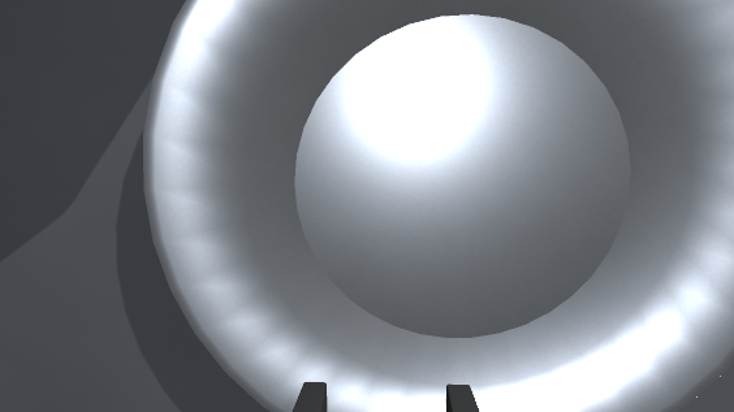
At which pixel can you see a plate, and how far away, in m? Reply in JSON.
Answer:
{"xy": [474, 186], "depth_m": 0.130}

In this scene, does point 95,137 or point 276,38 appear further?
point 95,137

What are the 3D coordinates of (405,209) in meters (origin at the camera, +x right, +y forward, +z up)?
(0.011, 0.134, -0.001)

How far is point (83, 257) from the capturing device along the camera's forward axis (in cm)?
15.1

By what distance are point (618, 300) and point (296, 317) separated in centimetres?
8.9

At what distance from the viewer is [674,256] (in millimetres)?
125

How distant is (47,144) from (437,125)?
0.113 metres

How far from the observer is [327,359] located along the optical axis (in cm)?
14.0

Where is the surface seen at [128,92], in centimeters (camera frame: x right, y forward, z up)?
(-6.7, 13.5, 3.2)

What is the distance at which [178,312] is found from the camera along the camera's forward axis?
0.153m

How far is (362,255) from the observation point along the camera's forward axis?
0.454ft

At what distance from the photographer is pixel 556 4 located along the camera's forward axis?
4.48 inches

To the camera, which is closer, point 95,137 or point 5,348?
point 95,137

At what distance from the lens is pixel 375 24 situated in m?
0.120

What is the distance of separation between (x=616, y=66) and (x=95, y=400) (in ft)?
0.619

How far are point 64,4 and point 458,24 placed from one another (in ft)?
0.346

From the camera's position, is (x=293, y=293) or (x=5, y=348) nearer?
(x=293, y=293)

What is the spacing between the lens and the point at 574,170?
12.7 centimetres
